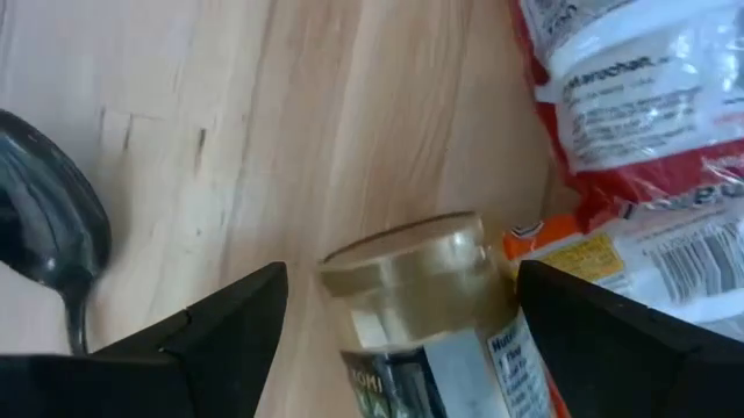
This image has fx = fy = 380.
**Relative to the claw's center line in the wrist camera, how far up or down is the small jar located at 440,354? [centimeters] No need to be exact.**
Down 1 centimetre.

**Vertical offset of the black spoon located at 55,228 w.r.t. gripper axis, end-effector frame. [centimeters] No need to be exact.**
Up 1 centimetre.

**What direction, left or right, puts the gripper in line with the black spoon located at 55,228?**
Left.

